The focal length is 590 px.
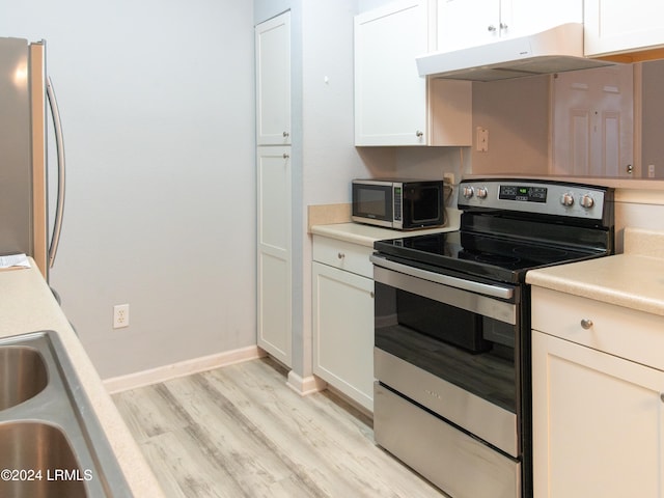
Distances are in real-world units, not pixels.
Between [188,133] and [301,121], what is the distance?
0.66m

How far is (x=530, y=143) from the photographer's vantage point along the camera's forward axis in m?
2.84

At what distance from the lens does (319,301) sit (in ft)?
9.69

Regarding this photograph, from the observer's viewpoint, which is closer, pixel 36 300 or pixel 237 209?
pixel 36 300

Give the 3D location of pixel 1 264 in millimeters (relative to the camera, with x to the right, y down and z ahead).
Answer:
(-1026, 47, 1820)

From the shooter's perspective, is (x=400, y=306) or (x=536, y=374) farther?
(x=400, y=306)

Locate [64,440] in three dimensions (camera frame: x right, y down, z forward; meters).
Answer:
(-0.36, 0.26, 0.80)

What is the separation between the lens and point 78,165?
112 inches

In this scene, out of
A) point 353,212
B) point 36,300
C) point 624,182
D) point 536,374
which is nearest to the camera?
point 36,300

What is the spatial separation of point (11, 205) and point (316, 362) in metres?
1.62

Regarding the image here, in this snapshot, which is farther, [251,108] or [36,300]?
[251,108]

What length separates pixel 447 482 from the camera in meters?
2.11

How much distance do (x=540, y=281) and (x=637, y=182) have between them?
651mm

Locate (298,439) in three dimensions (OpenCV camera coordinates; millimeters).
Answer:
(-148, 836, 2576)

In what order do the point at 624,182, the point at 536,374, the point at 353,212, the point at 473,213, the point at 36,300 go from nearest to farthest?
the point at 36,300 < the point at 536,374 < the point at 624,182 < the point at 473,213 < the point at 353,212

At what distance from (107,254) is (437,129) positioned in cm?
174

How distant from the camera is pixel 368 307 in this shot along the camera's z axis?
8.42 feet

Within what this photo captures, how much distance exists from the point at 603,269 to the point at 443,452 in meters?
0.85

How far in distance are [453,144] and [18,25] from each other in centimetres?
204

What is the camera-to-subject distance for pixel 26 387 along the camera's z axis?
116cm

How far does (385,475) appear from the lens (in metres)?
2.28

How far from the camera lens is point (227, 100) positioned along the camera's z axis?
3238mm

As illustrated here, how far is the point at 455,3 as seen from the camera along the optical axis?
7.66 feet
